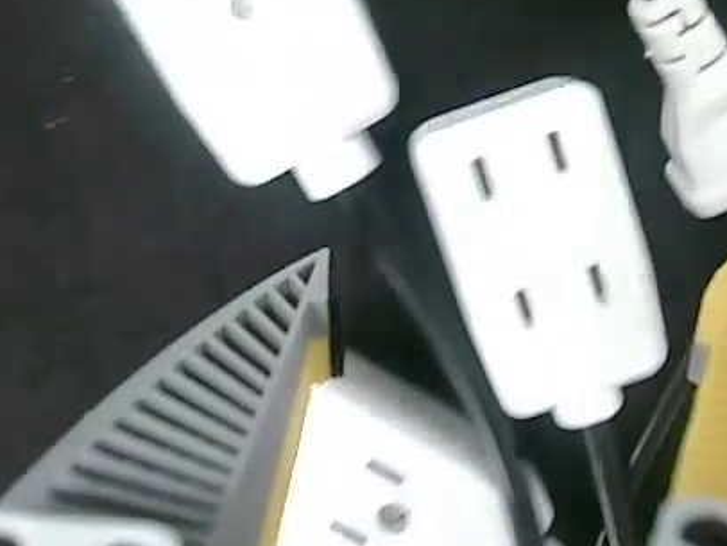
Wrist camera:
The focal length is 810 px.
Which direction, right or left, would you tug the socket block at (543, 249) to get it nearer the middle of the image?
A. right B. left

B

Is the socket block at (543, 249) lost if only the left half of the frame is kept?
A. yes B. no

A

